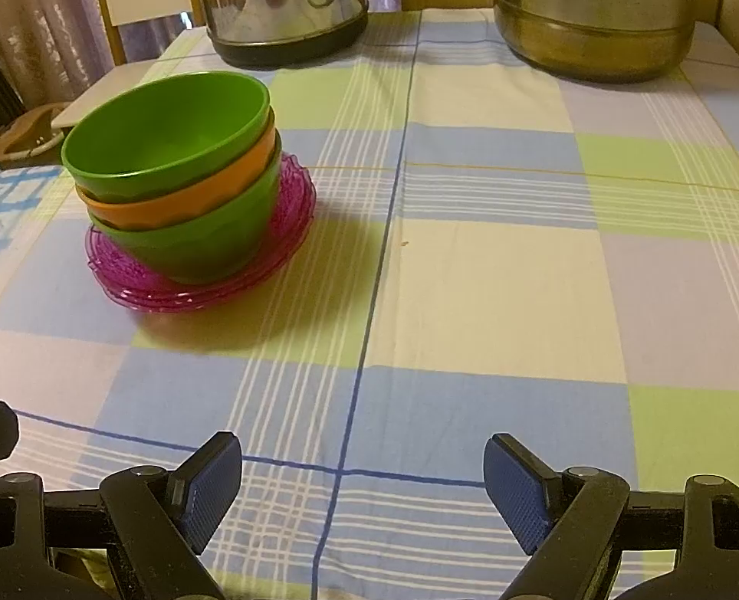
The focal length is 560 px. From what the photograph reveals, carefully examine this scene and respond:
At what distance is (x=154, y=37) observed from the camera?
1673 millimetres

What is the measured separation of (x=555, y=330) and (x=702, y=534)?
12.24 inches

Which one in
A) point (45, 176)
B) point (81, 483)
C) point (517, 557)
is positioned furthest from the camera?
point (45, 176)

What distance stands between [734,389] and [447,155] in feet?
1.052

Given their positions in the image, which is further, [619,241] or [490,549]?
[619,241]

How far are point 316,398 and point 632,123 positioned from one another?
16.66 inches

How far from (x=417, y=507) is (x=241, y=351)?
163 millimetres

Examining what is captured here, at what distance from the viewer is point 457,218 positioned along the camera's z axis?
1.478 ft

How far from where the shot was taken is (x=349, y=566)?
27.6cm

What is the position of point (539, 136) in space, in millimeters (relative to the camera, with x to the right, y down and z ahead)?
(163, -157, 517)

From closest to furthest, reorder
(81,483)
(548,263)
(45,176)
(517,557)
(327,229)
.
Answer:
(517,557), (81,483), (548,263), (327,229), (45,176)

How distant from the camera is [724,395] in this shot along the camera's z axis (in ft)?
1.011

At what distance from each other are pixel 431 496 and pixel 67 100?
2.226m

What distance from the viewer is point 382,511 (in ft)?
0.970

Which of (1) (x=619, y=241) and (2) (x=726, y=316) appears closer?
(2) (x=726, y=316)

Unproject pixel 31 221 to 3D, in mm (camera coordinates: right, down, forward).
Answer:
(-356, -84, 525)

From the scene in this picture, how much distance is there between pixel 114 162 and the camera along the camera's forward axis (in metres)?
0.388

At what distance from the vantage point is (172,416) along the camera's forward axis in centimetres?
35.2

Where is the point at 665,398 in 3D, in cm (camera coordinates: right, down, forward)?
(18.2, 6.0, 31.5)

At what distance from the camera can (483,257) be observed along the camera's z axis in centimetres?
41.8

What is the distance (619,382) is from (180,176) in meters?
0.291

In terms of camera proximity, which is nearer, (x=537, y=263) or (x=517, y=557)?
(x=517, y=557)

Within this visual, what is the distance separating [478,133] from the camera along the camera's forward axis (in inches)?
20.87
